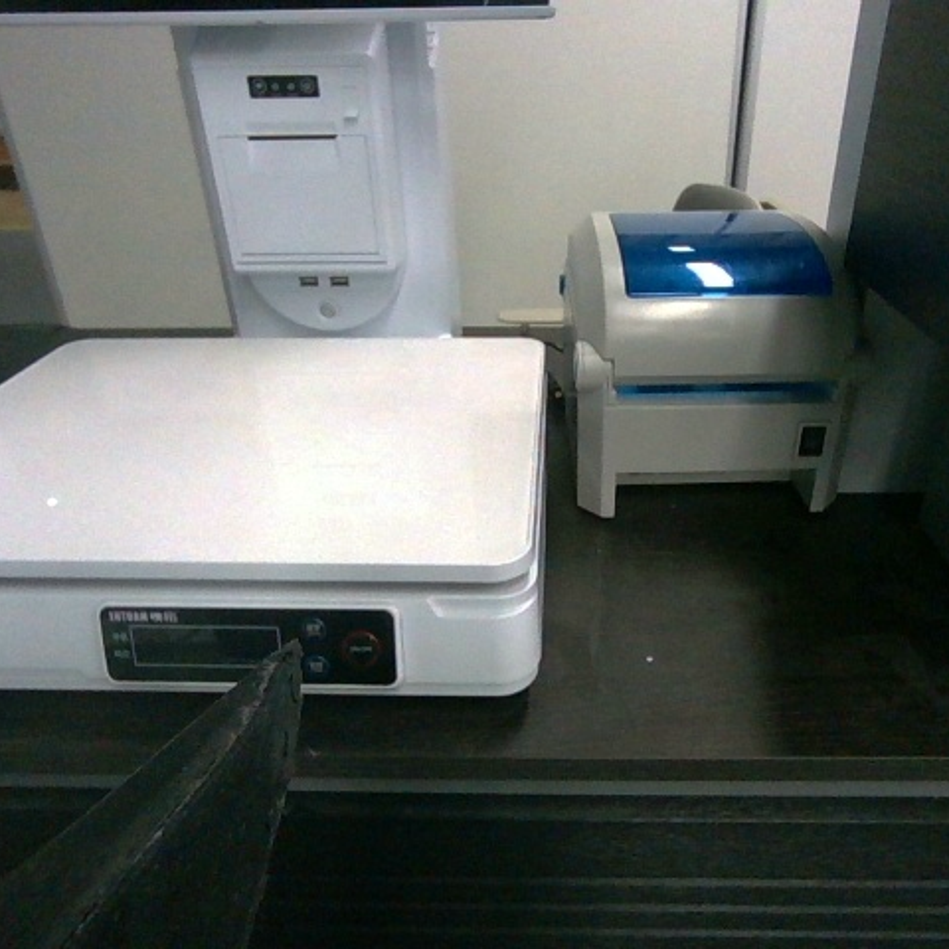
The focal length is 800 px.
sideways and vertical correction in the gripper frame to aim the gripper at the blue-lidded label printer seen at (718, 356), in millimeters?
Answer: It's 90 millimeters to the right and 100 millimeters down.
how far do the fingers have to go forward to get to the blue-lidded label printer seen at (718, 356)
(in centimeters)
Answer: Looks like 38.1 centimeters.
